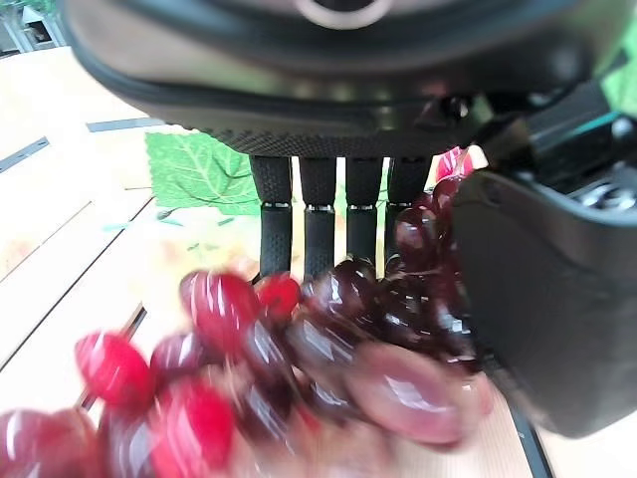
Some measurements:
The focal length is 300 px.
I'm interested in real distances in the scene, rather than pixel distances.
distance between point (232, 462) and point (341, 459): 1.0 in
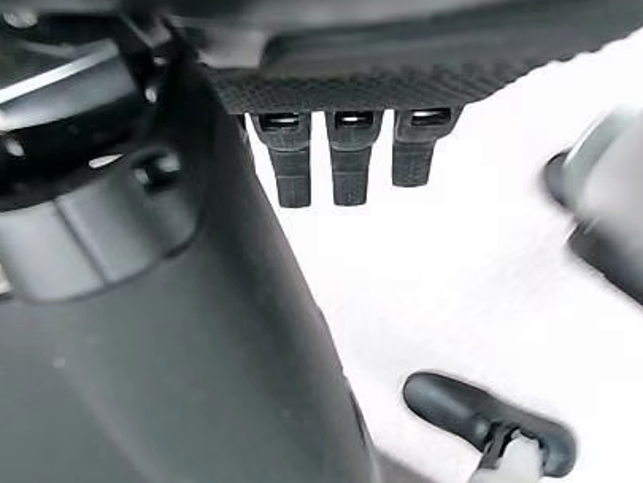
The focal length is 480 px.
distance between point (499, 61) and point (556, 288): 20.7 in
